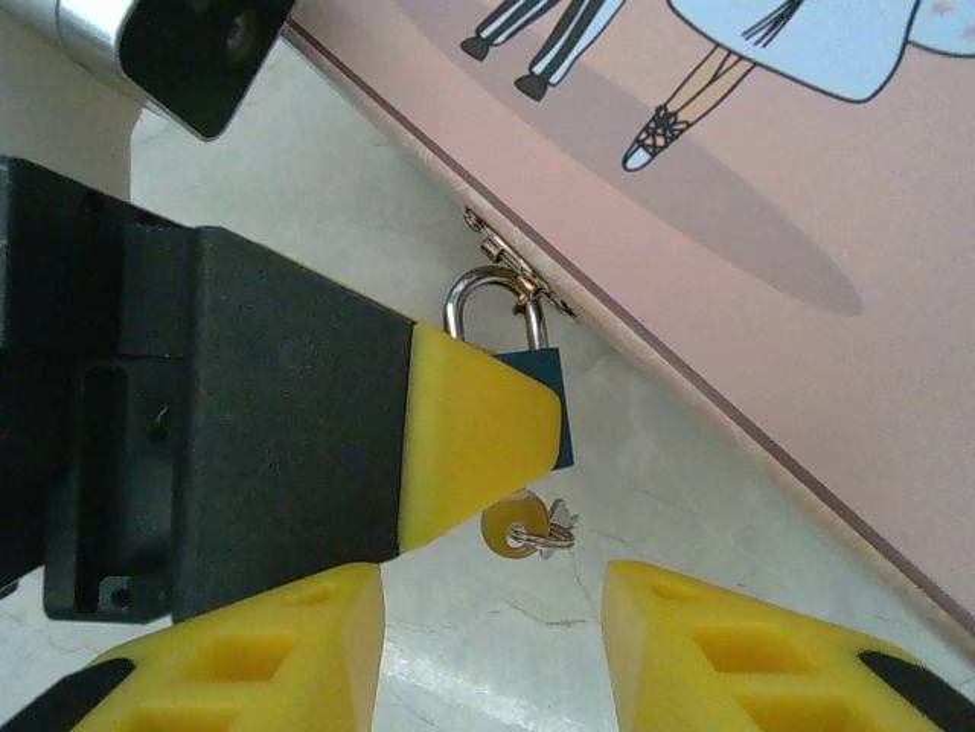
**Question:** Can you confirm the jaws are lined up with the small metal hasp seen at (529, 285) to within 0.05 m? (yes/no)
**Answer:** Yes.

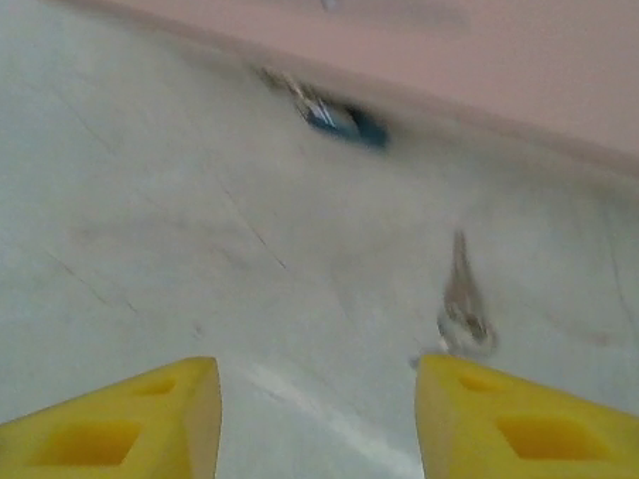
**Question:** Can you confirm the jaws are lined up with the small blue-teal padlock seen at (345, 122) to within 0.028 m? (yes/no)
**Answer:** Yes.

